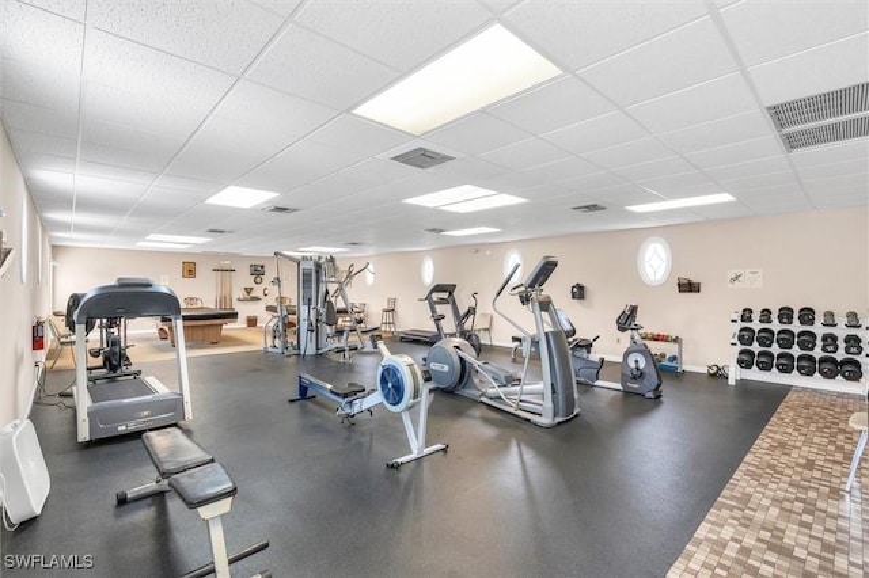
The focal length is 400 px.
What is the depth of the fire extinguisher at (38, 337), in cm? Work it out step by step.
Edges: (38, 318), (38, 351)
True span ~ 36.5 cm
Span in the image = 351 - 318 = 33 px
Distance = focal length * true span / span in the image = 400 * 36.5 / 33 = 442.4 cm
